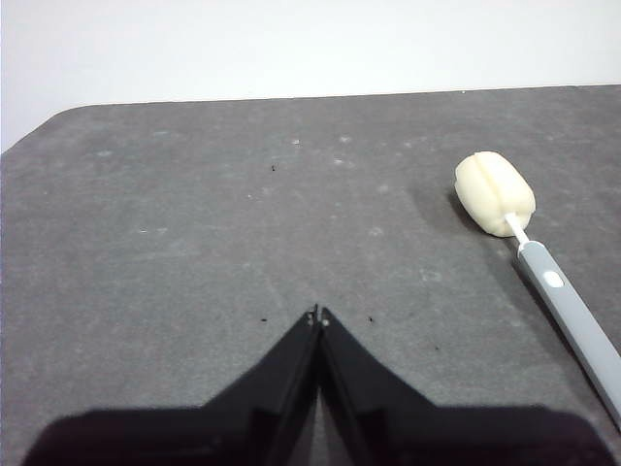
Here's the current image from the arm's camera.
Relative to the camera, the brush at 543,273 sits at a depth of 0.302 m.
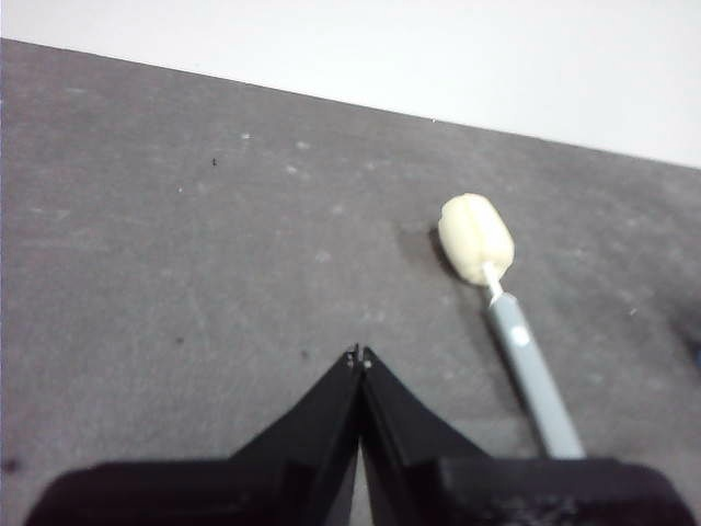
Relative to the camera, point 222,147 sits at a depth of 0.510 m.
